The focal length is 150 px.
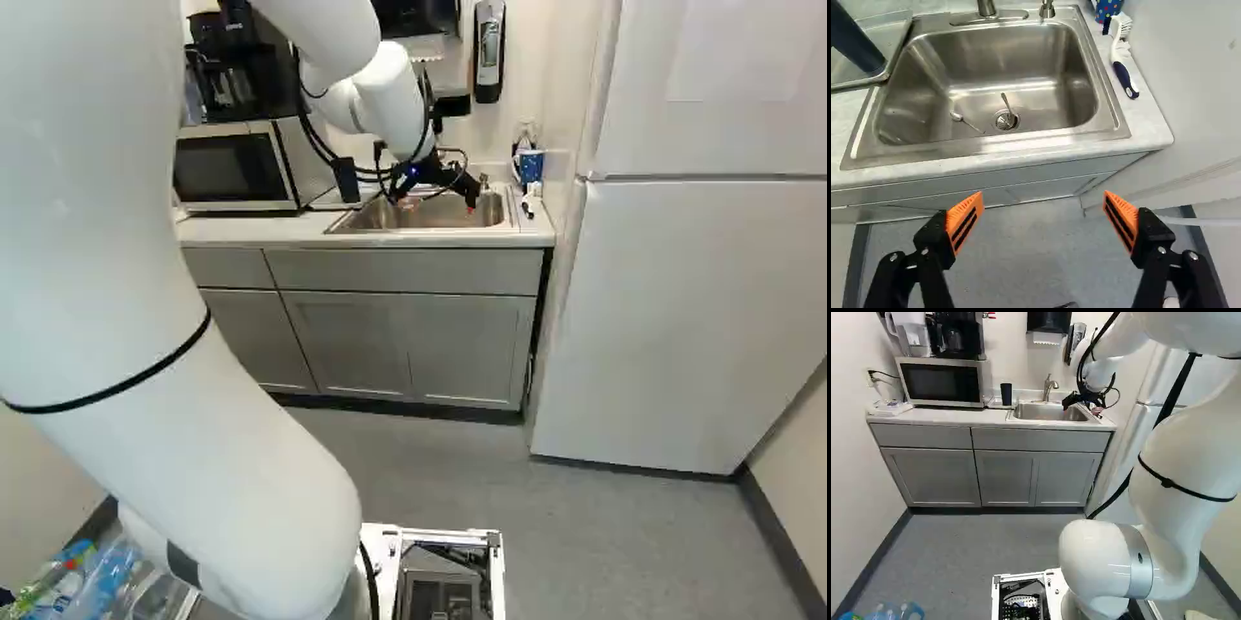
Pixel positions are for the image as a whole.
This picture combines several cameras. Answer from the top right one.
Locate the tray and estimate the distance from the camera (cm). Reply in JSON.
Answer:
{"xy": [885, 33], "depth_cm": 47.3}

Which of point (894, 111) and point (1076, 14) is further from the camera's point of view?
point (1076, 14)

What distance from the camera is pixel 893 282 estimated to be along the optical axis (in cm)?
8.7

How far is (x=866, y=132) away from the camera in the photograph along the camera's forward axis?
1.113ft

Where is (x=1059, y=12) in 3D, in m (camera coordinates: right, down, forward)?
(0.057, -0.501, 0.513)

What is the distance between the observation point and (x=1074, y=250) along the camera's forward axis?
102.4 cm

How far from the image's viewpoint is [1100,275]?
0.97 meters

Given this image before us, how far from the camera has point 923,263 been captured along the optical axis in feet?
0.32

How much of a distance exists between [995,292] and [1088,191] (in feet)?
2.80

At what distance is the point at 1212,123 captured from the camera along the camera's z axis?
0.26 metres

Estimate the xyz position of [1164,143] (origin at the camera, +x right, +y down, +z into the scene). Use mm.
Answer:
(274, -35, 339)

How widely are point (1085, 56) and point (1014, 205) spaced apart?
3.251ft

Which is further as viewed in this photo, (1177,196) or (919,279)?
(1177,196)

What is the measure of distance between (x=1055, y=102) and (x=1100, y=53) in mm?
235

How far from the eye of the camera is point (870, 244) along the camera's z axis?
3.423ft

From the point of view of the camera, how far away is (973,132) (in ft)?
1.92

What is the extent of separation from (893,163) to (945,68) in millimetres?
419

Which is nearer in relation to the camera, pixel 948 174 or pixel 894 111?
pixel 948 174
